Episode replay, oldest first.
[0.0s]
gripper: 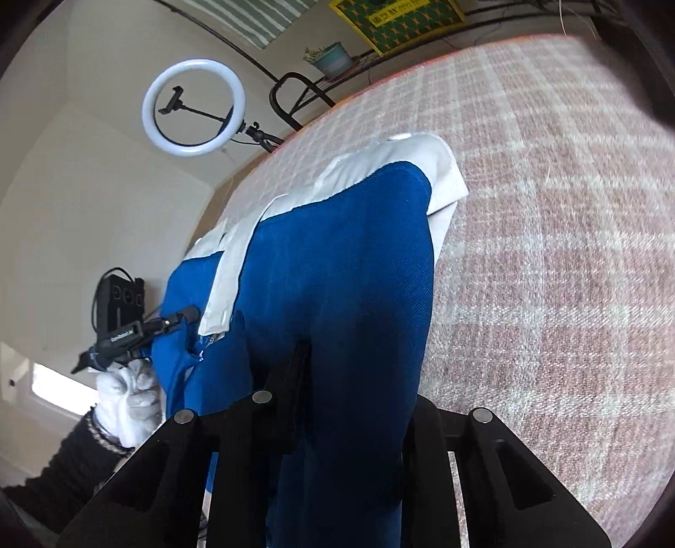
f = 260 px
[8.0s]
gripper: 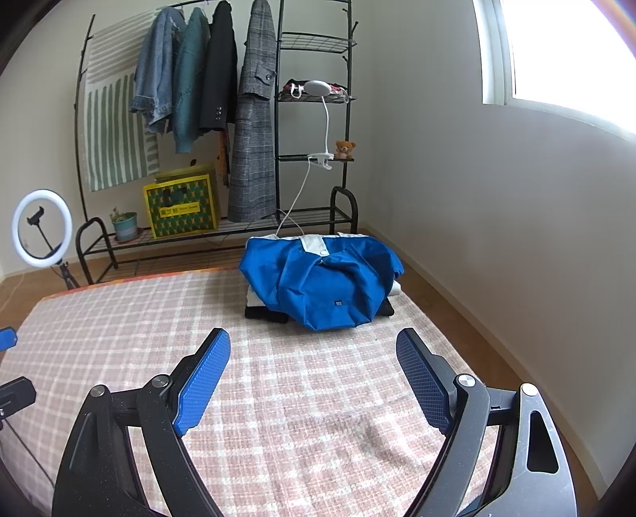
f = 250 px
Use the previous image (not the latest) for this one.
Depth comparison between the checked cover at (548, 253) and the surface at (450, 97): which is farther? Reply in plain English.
The surface at (450, 97) is the farther one.
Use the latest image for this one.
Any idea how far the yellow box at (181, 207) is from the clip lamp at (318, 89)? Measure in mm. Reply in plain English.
That's roughly 725 millimetres.
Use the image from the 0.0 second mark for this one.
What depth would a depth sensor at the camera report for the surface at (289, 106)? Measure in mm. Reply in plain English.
It's 1349 millimetres away.
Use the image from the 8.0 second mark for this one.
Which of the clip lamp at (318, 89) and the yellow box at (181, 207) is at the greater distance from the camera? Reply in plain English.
It's the yellow box.
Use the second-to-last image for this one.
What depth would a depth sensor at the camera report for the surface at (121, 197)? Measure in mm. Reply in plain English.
Estimated at 1786 millimetres.
